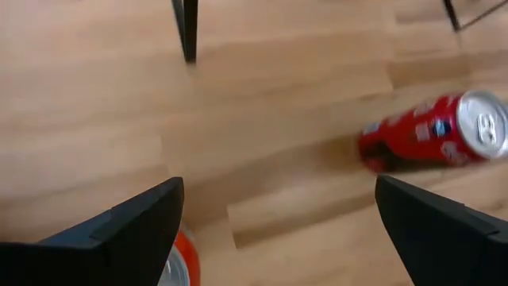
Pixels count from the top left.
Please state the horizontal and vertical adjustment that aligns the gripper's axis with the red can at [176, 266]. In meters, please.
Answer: 0.050 to the left, 0.046 down
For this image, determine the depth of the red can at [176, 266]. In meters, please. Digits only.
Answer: 0.129
